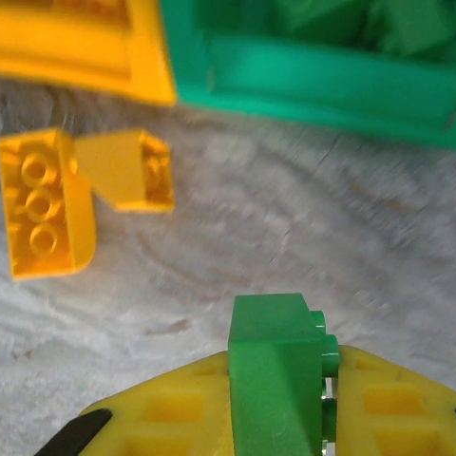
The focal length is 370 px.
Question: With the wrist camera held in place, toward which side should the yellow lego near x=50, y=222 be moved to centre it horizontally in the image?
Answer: right

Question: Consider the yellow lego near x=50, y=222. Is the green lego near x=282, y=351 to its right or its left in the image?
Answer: right

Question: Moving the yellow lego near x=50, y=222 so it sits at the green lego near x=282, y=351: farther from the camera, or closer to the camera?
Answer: closer

